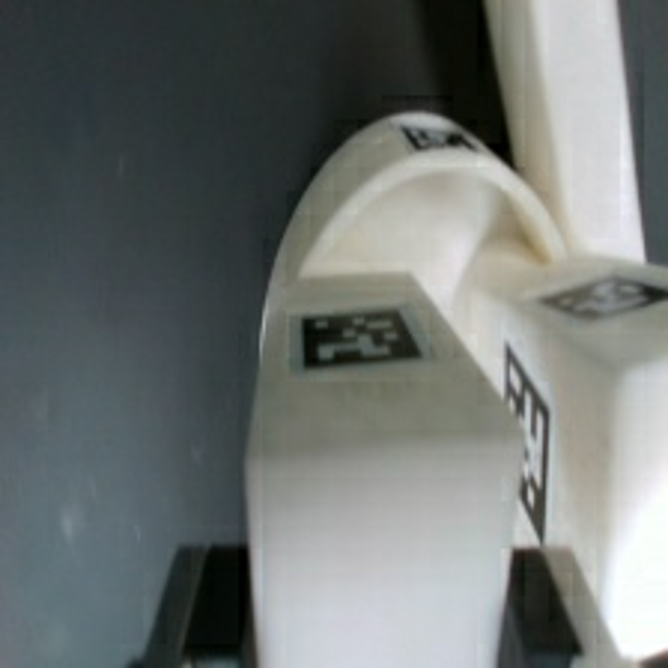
the point at x=22, y=559 distance from lens: 6.6 inches.
depth of the point at x=430, y=34: 5.7 inches.
depth reading for the point at x=129, y=383: 6.2 inches.
distance the point at x=4, y=371 to the point at x=290, y=222: 3.7 inches.
closer: the point at x=225, y=583 or the point at x=290, y=222: The point at x=225, y=583.
